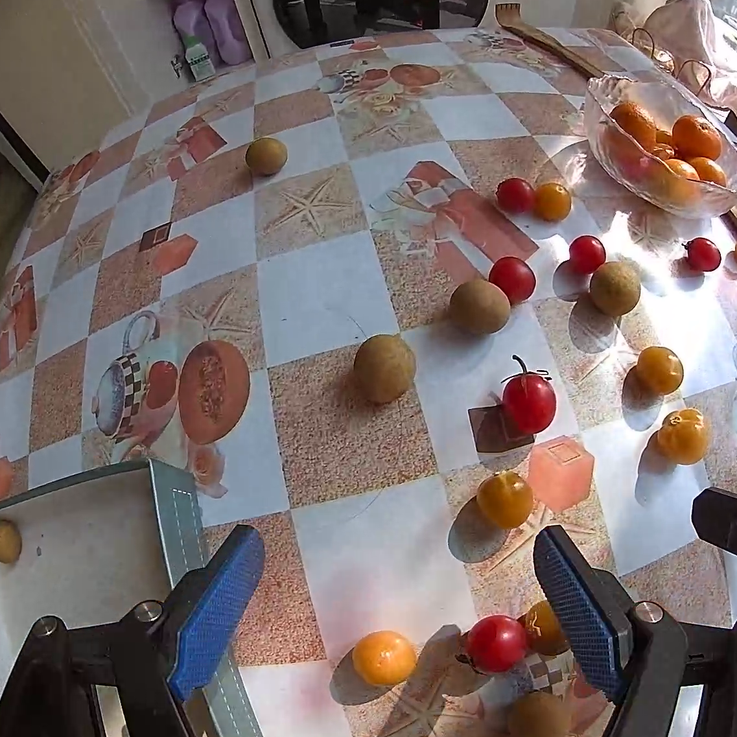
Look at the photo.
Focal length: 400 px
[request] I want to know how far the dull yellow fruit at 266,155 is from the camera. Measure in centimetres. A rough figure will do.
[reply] 20 cm
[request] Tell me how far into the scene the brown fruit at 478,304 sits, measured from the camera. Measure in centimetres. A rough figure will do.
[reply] 16 cm
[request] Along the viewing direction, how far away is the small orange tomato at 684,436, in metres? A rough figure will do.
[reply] 0.14 m
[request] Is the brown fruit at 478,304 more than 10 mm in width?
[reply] yes
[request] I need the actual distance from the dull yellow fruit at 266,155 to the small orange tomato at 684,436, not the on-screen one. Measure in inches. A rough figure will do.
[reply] 11 in
